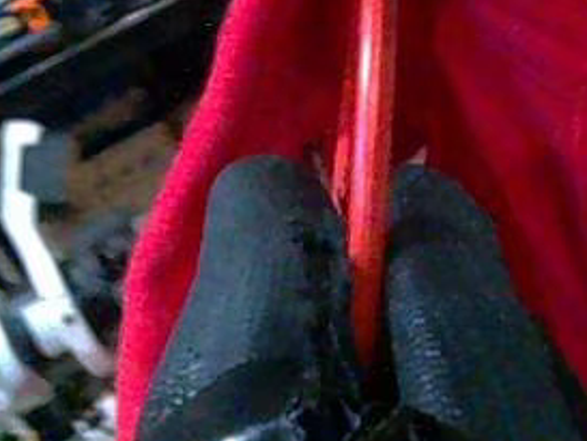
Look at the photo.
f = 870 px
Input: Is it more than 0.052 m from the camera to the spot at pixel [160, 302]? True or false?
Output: true
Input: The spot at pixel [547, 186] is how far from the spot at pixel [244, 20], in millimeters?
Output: 53 mm
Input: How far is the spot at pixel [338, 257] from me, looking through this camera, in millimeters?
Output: 73 mm
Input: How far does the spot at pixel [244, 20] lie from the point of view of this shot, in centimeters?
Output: 10.8 cm
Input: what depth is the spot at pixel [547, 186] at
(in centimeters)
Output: 13.0 cm
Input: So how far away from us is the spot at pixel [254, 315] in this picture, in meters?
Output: 0.065 m
